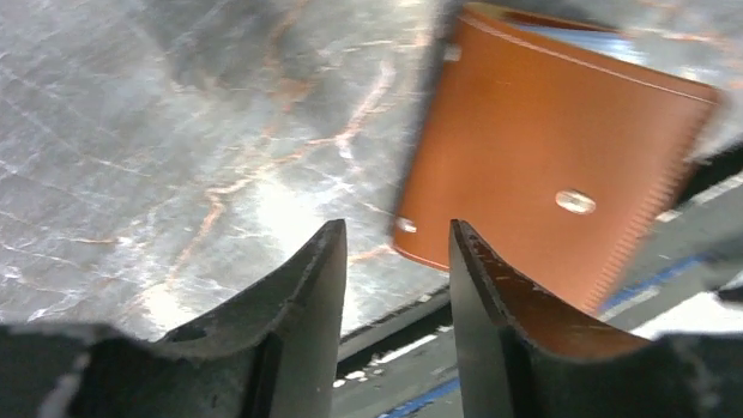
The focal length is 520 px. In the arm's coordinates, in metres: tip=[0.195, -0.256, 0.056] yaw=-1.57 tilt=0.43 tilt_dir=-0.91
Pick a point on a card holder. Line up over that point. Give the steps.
Card holder: pixel (562, 128)
Where the gripper would land: (352, 145)
Offset right in the image ≈ 0.059 m
Offset up in the image ≈ 0.017 m
Image right, in the arm's axes = (cos(yaw), sin(yaw)) = (cos(-1.57), sin(-1.57)) = (0.001, -1.000)
Image up, in the arm's axes = (-sin(yaw), cos(yaw)) = (1.000, 0.001)
Move = offset right × image right + offset up × image up = 0.059 × (0.001, -1.000) + 0.017 × (1.000, 0.001) = (0.017, -0.059) m
Target = tip + move = (0.195, -0.256) + (0.017, -0.059) = (0.212, -0.315) m
Length of the move = √(0.017² + (-0.059)²) = 0.061 m
Lined up already (within 0.02 m)? 0.061 ≥ 0.02, so no
